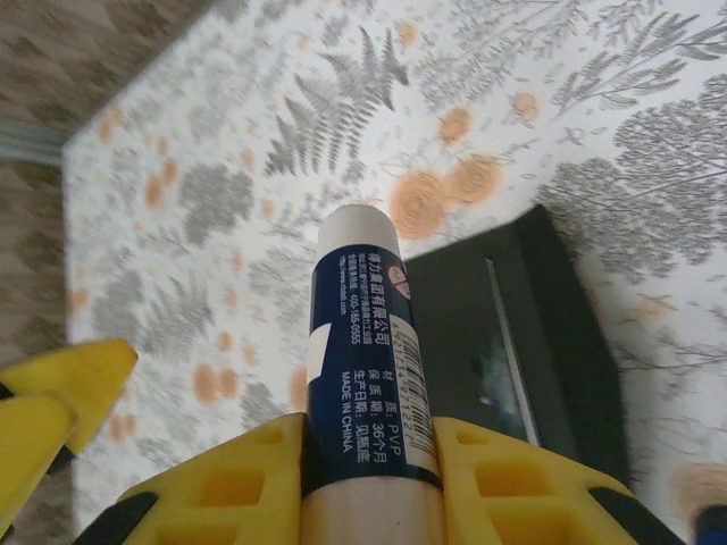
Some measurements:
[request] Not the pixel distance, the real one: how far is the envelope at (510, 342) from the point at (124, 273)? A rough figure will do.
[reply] The distance of the envelope at (510, 342) from the point at (124, 273) is about 20 inches.
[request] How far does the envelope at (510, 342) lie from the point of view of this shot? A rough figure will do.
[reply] Measured from the camera, the envelope at (510, 342) is 10 inches away.
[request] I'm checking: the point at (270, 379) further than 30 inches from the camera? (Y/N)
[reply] N
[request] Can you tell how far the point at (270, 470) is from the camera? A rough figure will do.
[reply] Measured from the camera, the point at (270, 470) is 3 inches away.
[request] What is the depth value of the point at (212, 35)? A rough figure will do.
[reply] Seen from the camera, the point at (212, 35) lies at a depth of 18 inches.
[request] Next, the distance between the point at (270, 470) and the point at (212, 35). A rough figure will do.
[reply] Straight-line distance, the point at (270, 470) to the point at (212, 35): 20 inches.
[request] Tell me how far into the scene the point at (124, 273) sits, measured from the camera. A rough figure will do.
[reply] Relative to the camera, the point at (124, 273) sits at a depth of 22 inches.
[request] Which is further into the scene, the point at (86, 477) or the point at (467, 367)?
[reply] When the point at (86, 477) and the point at (467, 367) are compared by camera distance, the farther is the point at (86, 477).
